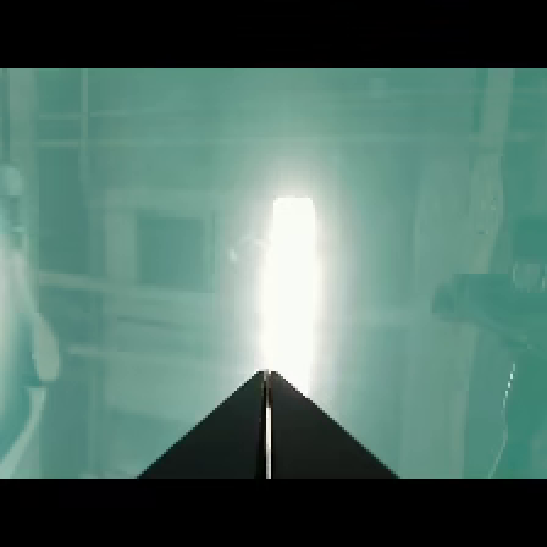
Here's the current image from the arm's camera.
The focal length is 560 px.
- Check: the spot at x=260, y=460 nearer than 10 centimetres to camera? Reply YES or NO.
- NO
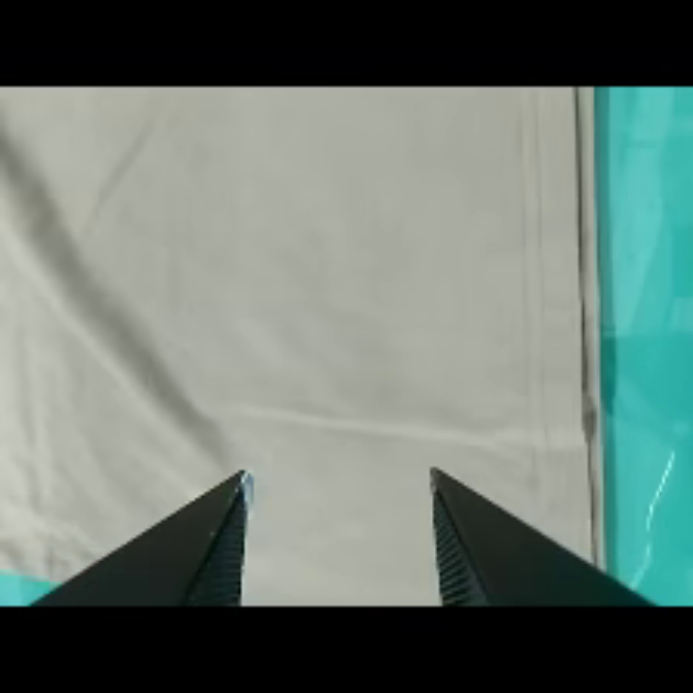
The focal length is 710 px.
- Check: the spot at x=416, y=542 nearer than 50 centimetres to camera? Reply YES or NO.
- YES
